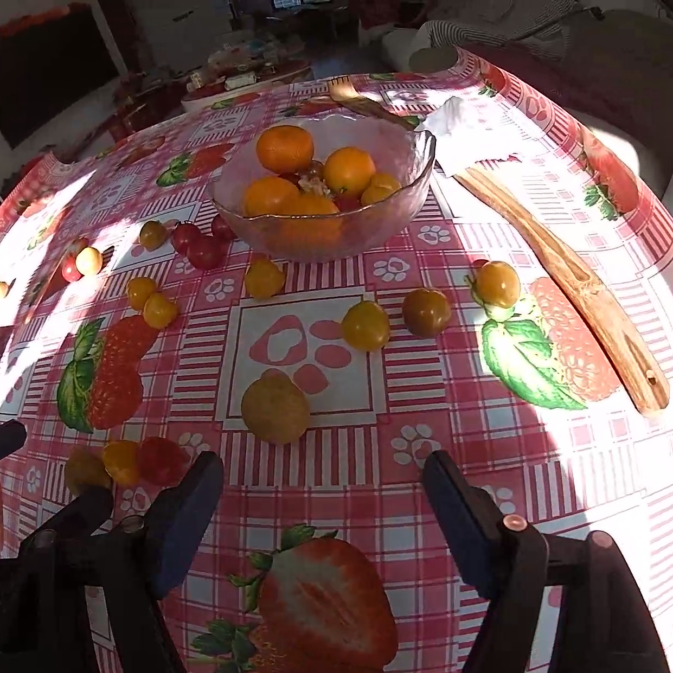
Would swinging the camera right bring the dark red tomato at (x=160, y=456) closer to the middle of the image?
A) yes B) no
B

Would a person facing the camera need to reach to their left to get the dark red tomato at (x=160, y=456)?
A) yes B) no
B

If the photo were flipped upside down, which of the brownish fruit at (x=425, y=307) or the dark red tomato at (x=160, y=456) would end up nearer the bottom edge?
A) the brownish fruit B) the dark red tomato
A

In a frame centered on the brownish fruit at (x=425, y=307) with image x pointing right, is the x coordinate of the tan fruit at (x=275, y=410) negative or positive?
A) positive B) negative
B

